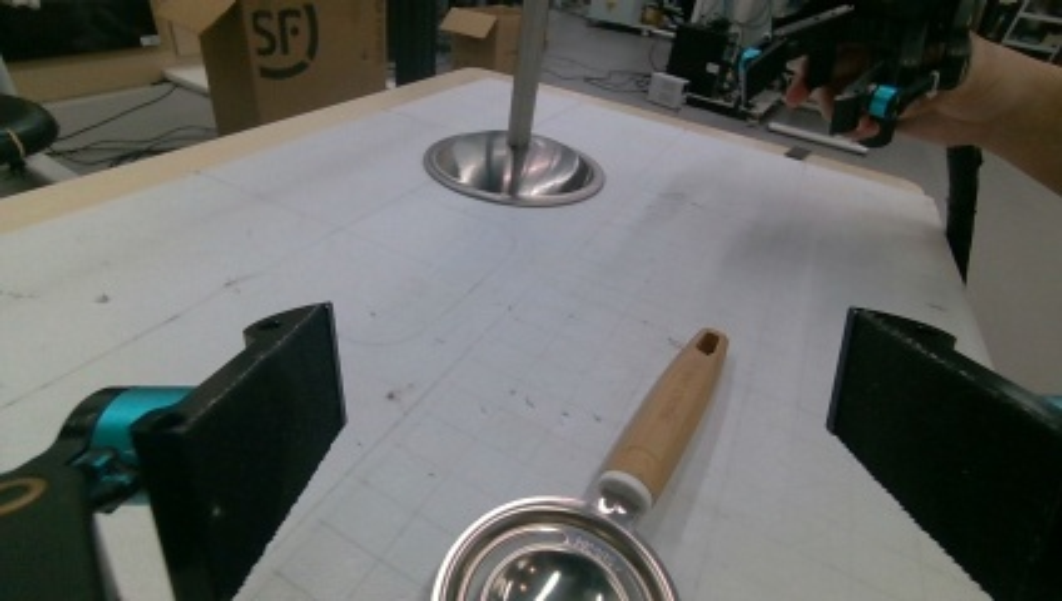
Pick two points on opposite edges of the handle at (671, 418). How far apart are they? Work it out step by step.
Physical size ≈ 2.3 cm
Edge pixels: (643, 403), (694, 430)
Size in pixels = sqrt((694 - 643)^2 + (430 - 403)^2) = 58 px
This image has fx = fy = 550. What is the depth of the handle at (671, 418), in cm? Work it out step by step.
Depth = focal length * physical size / size in pixels = 550 * 2.3 / 58 = 21.8 cm
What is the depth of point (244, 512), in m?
0.066
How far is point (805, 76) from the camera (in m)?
0.387
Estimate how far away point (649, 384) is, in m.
0.260
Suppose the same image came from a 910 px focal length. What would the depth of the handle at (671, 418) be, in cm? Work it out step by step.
Depth = focal length * physical size / size in pixels = 910 * 2.3 / 58 = 36.1 cm
